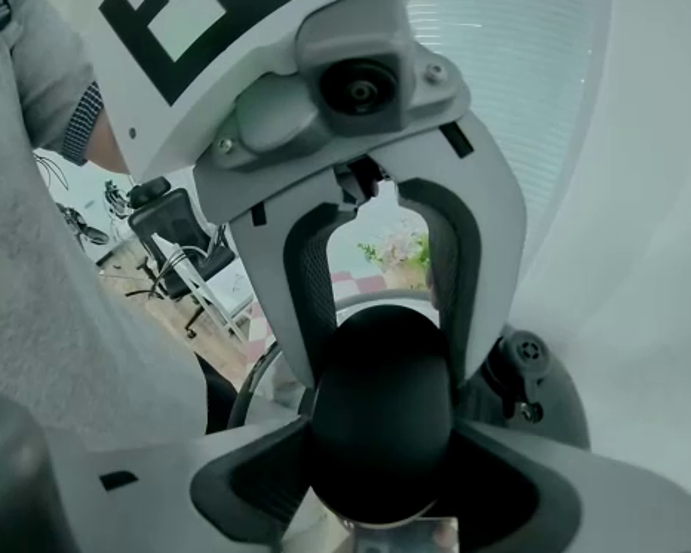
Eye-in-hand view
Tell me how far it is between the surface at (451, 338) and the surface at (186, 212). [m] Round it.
approx. 2.01 meters
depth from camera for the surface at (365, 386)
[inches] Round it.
approx. 4 inches
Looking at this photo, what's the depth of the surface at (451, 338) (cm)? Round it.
approx. 9 centimeters
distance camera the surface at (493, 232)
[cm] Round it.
approx. 6 centimeters
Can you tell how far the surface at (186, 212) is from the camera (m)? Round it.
approx. 1.56 meters
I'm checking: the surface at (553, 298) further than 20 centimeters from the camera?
yes
